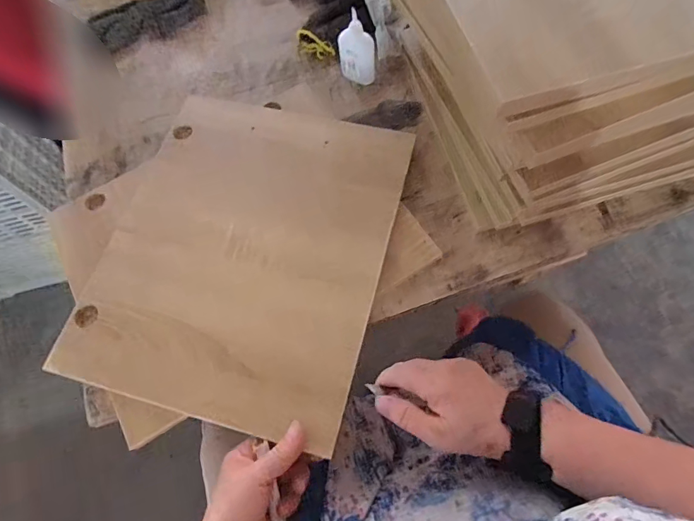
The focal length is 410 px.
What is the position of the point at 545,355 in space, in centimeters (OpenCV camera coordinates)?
(22.5, 10.7, 46.8)

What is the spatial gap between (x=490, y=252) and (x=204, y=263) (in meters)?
0.320

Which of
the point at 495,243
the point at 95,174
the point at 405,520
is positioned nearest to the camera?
the point at 405,520

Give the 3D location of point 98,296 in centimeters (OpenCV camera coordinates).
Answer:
(-27.9, 4.0, 46.6)

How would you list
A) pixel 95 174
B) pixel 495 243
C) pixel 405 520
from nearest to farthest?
pixel 405 520
pixel 495 243
pixel 95 174

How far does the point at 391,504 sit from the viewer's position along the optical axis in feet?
1.291

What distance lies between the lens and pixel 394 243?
18.39 inches

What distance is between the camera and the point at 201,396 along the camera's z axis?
0.405 m

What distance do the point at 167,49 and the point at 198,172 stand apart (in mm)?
267

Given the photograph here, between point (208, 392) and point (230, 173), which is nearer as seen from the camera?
point (208, 392)

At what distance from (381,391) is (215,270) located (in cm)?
22.2

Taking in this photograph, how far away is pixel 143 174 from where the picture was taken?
525 millimetres

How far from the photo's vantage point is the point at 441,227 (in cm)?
48.3

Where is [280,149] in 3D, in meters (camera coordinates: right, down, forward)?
(-0.082, -0.137, 0.511)

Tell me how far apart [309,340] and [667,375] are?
1.369 m

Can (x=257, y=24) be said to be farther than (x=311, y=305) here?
Yes

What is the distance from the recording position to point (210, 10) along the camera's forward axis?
0.659 metres

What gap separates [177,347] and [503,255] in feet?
1.195

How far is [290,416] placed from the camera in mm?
393

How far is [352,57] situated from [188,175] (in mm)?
261

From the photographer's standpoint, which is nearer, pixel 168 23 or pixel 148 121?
pixel 148 121

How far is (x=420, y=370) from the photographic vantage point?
14.38 inches

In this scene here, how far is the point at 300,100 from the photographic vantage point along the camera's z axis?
0.563 meters
